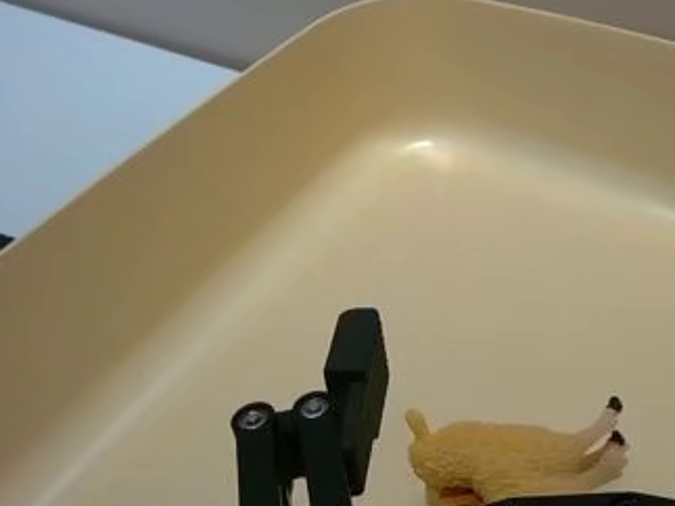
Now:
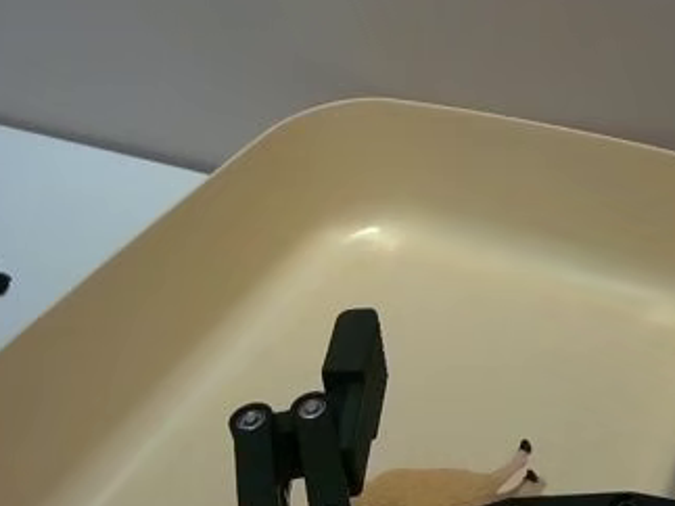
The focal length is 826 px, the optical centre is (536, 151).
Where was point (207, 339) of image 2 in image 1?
[239, 257]
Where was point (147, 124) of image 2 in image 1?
[173, 11]
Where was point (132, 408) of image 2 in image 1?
[153, 331]
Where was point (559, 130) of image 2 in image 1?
[659, 42]
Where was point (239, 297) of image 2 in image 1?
[275, 212]
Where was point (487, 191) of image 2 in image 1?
[564, 108]
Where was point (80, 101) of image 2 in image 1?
out of view
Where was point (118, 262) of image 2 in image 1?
[140, 164]
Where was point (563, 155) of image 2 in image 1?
[661, 72]
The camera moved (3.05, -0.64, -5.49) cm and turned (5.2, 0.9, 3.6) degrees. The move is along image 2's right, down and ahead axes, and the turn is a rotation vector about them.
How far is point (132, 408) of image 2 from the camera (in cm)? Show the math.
In image 1: (153, 331)
Lens distortion: small
With the camera's turn undone = (153, 331) rotated by (-5.2, -0.9, -3.6) degrees = (142, 438)
Parallax in y = 438 − 408 = 30 px
Pixels from centre = 438 − 151 = 287 px
Depth = (focal length × move down − pixels from centre × move ahead) / parallax = (826 × (-0.64) − 287 × (-5.49)) / 30 = (-528.64 − (-1575.63)) / 30 = 1046.99 / 30 = 34.9 cm
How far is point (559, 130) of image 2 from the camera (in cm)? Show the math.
In image 1: (659, 42)
Lens distortion: small
With the camera's turn undone = (659, 42) rotated by (-5.2, -0.9, -3.6) degrees = (640, 111)
Parallax in x = 640 − 559 = 81 px
Pixels from centre = 640 − 536 = 104 px
Depth = (focal length × move right − pixels from centre × move ahead) / parallax = (826 × 3.05 − 104 × (-5.49)) / 81 = (2519.3 − (-570.96)) / 81 = 3090.26 / 81 = 38.2 cm
